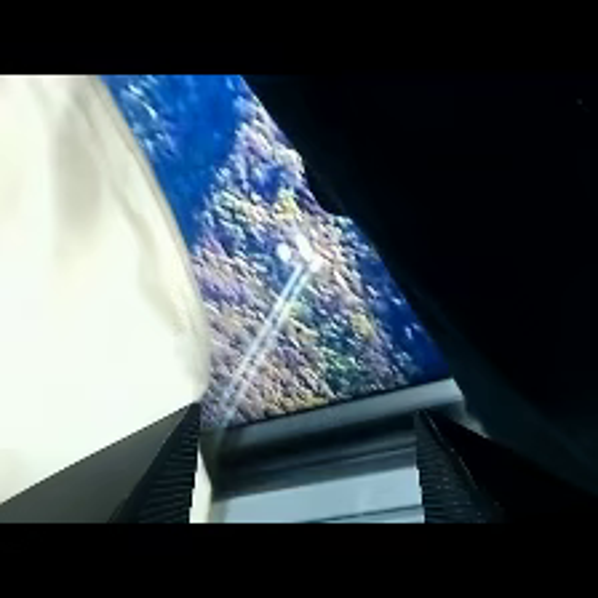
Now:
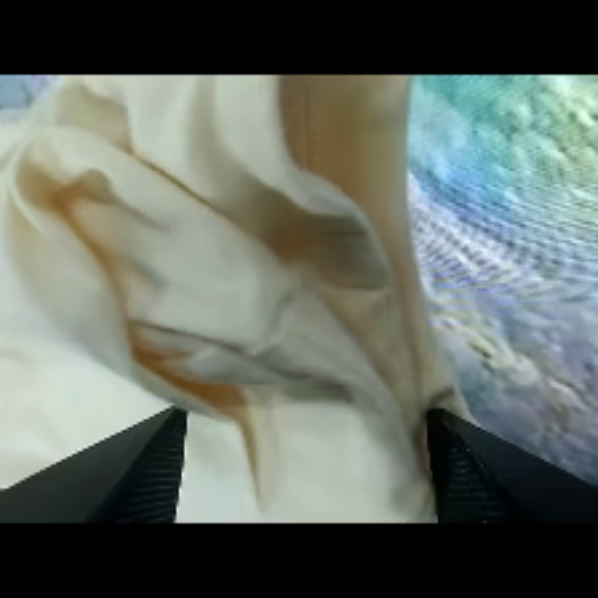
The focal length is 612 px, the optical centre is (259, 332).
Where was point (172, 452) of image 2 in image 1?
on the gripper
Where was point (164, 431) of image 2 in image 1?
on the gripper
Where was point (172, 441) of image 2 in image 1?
on the gripper
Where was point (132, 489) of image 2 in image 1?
on the gripper
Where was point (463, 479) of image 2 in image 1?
on the gripper
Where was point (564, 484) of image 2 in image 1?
on the gripper
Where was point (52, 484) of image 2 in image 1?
on the gripper
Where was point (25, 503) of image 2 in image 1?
on the gripper
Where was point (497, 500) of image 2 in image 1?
on the gripper
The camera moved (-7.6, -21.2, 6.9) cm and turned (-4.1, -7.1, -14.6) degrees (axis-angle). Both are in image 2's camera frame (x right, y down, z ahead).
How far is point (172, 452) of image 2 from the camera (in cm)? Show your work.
Same point in image 1: it moves with the camera, so can't triangulate
Depth by eye ≈ 15.3 cm
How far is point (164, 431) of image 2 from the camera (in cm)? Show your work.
Same point in image 1: it moves with the camera, so can't triangulate
Depth by eye ≈ 14.7 cm
